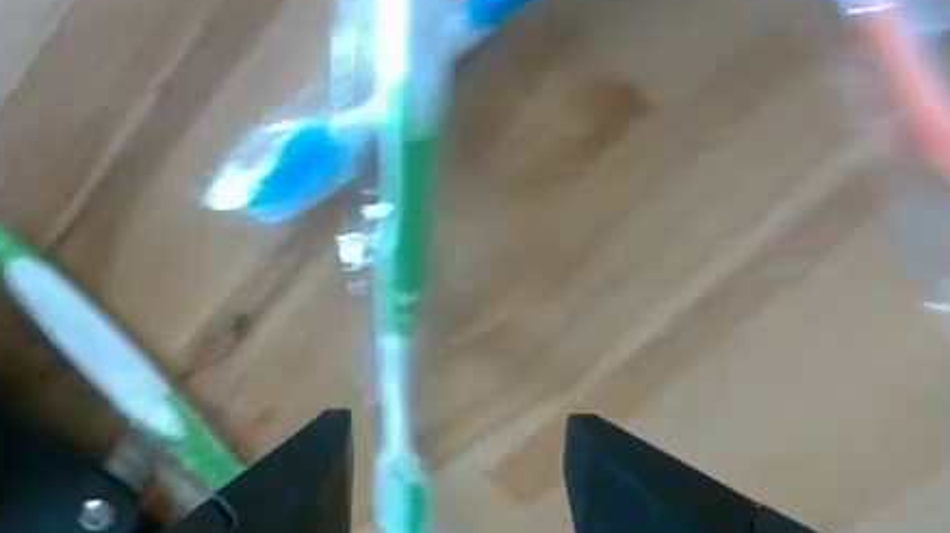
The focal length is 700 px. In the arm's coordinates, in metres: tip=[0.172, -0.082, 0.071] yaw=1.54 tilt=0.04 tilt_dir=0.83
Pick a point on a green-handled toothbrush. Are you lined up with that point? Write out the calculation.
Green-handled toothbrush: pixel (395, 258)
Going straight down, the gripper lands at: (424, 306)
Error right in the image ~ -0.007 m
Error up in the image ~ 0.013 m
Image right, in the arm's axes = (cos(yaw), sin(yaw)) = (cos(1.54), sin(1.54)) = (0.031, 1.000)
Image up, in the arm's axes = (-sin(yaw), cos(yaw)) = (-1.000, 0.031)
Move = error right * image right + error up * image up = -0.007 * (0.031, 1.000) + 0.013 * (-1.000, 0.031) = (-0.013, -0.007) m
Goal = tip + move = (0.172, -0.082) + (-0.013, -0.007) = (0.159, -0.089) m
Length of the move = sqrt((-0.013)**2 + (-0.007)**2) = 0.015 m
Lined up (within 0.02 m)? 0.015 < 0.02, so yes
